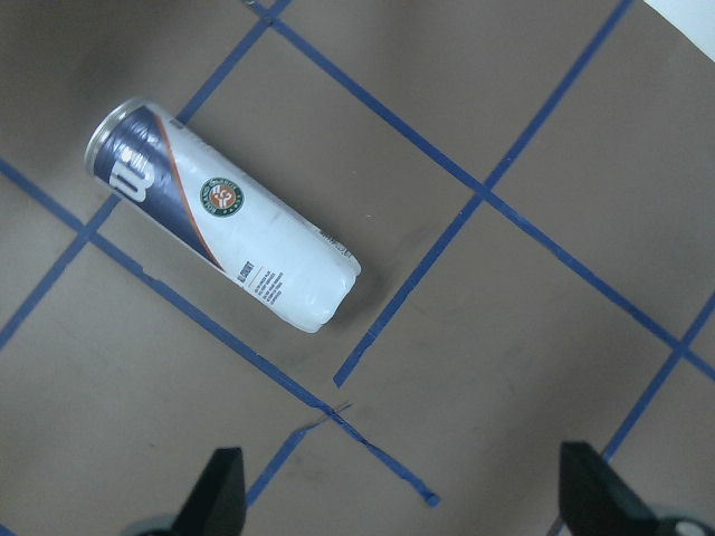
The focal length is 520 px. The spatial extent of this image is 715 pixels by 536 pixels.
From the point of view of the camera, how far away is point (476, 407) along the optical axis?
1.514 ft

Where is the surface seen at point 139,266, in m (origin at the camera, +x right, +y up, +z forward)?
(-0.186, 0.003, 0.439)

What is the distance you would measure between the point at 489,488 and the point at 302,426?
0.580 feet

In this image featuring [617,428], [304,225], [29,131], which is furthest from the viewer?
[617,428]

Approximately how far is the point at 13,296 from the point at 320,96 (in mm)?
308

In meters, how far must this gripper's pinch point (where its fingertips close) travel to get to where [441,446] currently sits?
0.320

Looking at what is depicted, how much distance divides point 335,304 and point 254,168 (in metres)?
0.148

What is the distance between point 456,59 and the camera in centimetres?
46.1

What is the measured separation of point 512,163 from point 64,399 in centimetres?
43.6

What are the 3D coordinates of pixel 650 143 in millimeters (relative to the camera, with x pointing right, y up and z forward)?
(268, 116, 475)

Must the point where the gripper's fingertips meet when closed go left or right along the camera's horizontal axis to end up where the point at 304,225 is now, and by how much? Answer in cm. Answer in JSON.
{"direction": "left", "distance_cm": 5.3}

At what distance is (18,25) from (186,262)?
24.2cm

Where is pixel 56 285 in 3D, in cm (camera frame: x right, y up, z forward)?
(-25.3, -1.3, 43.3)

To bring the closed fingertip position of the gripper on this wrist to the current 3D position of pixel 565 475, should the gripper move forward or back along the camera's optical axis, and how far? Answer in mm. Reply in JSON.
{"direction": "back", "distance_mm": 19}

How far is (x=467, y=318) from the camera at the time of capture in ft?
1.513

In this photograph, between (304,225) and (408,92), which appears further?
(408,92)

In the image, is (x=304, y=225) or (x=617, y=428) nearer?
(x=304, y=225)

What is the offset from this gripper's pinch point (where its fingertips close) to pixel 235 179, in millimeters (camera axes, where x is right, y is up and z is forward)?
(-103, 124, 220)

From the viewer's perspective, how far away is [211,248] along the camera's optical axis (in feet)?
1.243

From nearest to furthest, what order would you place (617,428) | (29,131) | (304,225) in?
(304,225), (29,131), (617,428)

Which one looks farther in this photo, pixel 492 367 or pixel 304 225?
pixel 492 367

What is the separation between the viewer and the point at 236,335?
0.446m

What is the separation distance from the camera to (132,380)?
43.8 cm

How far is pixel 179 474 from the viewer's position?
1.449 ft

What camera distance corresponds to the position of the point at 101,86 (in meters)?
0.436

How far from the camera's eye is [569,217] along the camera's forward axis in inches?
18.44

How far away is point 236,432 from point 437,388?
0.179m
